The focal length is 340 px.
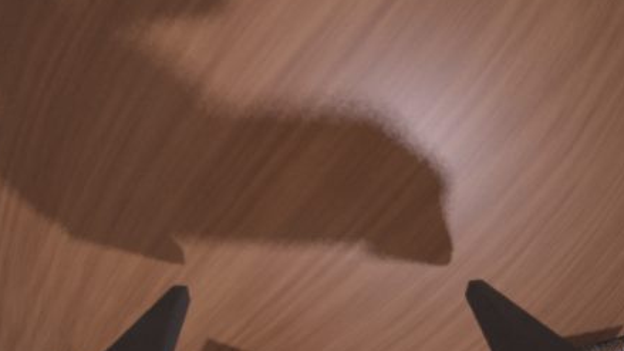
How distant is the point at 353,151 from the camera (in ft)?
0.316

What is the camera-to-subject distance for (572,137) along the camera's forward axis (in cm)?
9.6

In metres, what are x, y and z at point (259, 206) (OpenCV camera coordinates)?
(-0.016, 0.010, 0.101)

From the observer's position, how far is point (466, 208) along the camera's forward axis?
0.103m

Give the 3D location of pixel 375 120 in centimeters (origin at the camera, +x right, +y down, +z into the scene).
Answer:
(1.8, -1.5, 9.3)

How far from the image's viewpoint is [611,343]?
0.409ft

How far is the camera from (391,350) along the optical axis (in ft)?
0.407

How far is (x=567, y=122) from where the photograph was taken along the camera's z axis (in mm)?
95

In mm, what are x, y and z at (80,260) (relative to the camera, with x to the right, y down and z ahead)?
(-90, 36, 109)

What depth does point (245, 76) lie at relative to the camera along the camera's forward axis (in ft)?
0.290

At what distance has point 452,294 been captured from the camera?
4.54 inches

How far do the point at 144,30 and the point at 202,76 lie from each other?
23 mm

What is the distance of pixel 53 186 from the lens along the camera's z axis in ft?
0.323

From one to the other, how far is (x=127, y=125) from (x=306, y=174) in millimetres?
57
